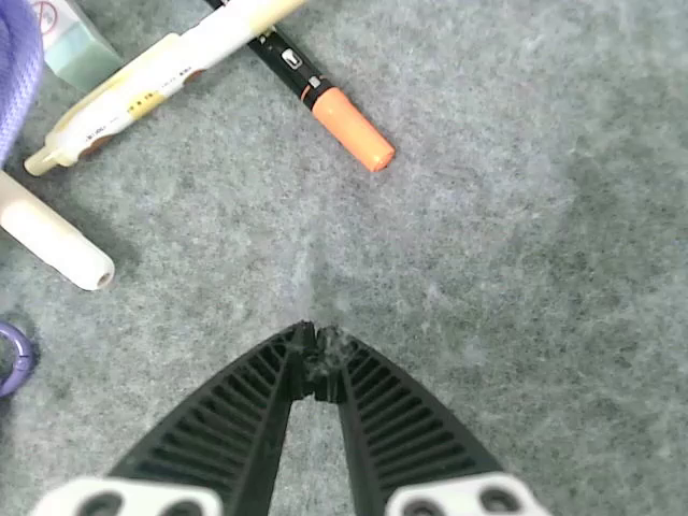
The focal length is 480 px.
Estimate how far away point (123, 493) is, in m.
0.071
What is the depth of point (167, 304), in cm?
14.2
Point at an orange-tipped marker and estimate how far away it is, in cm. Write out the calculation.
Pixel: (347, 129)
Opposite edges: (321, 96), (386, 166)
Apparent size = √((386 − 321)² + (166 − 96)²) = 96 px
Actual size ≈ 2.8 cm
Distance from the camera = focal length × actual size / apparent size = 480 × 2.8 / 96 = 14.0 cm
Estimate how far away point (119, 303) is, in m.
0.143
